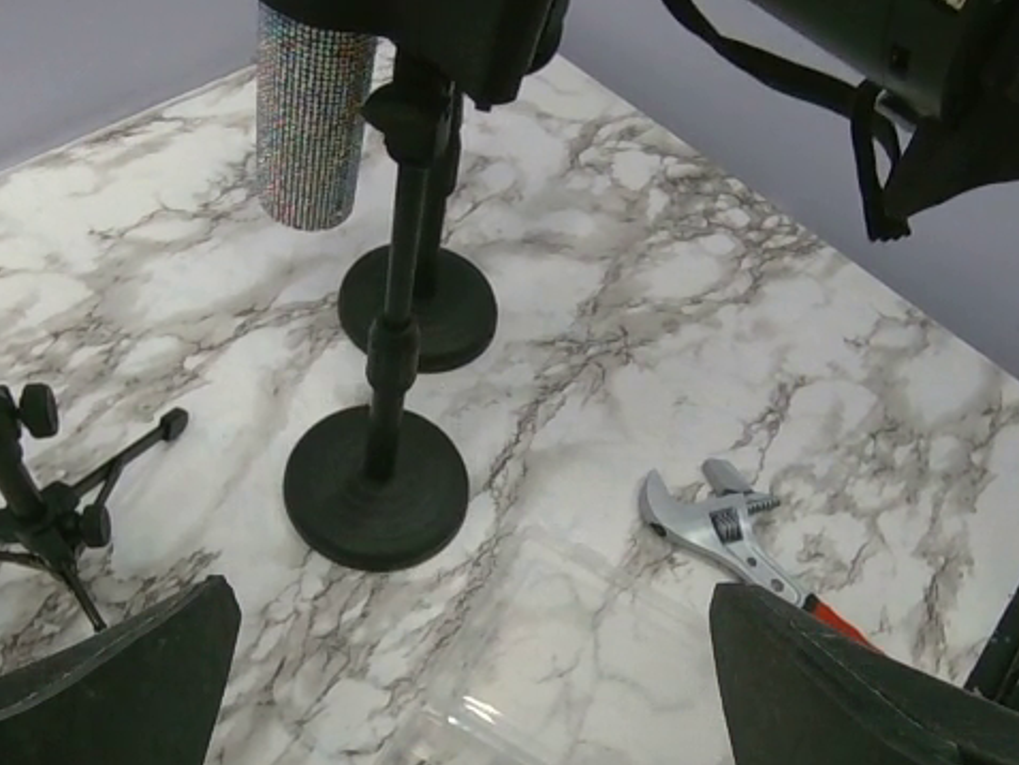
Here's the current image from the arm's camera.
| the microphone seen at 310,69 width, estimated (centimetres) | 3.7 |
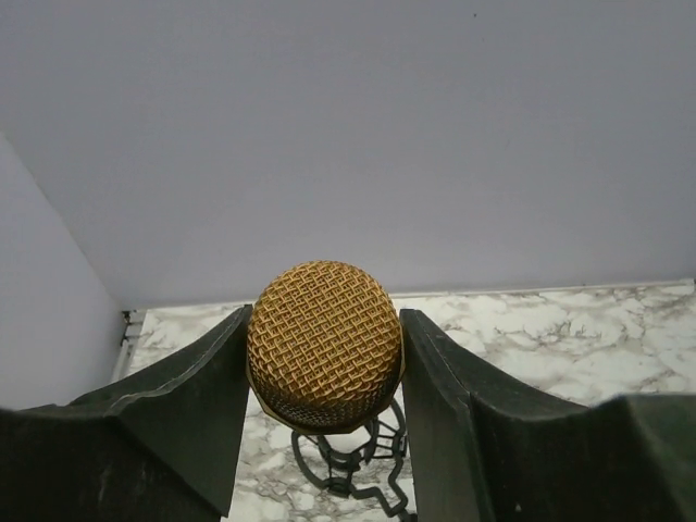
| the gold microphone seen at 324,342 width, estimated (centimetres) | 4.4 |
